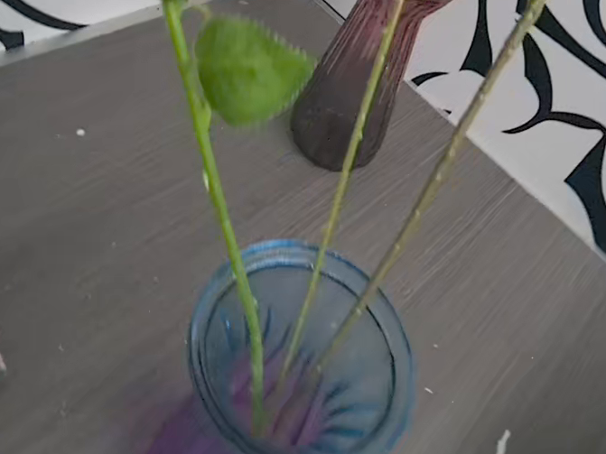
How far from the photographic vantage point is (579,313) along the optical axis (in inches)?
25.11

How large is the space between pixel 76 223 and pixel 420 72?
20.45 inches

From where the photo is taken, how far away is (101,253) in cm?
51.0

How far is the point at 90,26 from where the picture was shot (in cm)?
68.4

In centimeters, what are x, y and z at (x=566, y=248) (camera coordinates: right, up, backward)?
(29.7, -2.0, -68.7)

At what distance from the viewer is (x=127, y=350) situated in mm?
471

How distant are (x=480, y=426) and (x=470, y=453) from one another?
26 mm

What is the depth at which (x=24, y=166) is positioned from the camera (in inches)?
20.99

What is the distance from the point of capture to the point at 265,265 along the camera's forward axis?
0.289 m

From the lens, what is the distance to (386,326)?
28.7 centimetres

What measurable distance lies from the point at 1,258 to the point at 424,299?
37.2 cm

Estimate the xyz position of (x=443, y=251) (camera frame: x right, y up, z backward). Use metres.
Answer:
(0.145, -0.021, -0.628)

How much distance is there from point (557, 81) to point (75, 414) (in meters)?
0.610

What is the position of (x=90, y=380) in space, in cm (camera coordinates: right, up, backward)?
(-15.4, -10.2, -44.9)

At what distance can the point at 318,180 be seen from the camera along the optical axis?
0.633m

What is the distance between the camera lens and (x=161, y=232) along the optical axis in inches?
21.22
